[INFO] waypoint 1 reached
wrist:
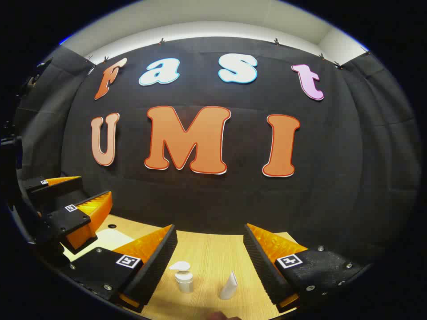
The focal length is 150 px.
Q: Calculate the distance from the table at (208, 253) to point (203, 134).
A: It comes to 23.0 in.
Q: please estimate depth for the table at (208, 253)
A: 19.7 in, roughly.
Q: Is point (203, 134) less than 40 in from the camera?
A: Yes.
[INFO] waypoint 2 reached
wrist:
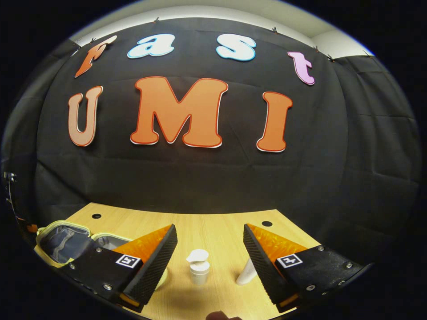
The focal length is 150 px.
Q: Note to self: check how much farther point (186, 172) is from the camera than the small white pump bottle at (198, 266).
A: Approximately 13.8 in.
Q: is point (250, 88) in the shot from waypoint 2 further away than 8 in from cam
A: Yes.
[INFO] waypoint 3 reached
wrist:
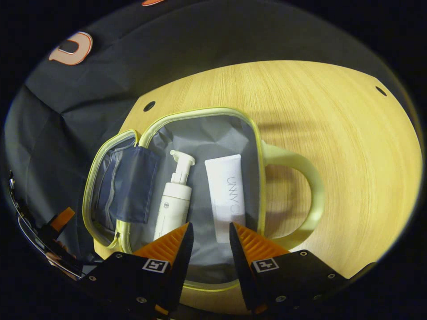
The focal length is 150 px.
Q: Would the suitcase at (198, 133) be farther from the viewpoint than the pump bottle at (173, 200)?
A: Yes.
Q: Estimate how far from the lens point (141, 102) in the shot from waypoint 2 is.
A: 18.4 in or so.
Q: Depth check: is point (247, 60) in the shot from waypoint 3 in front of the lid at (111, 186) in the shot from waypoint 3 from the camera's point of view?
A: No.
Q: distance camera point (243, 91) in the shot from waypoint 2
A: It's about 20.6 in away.
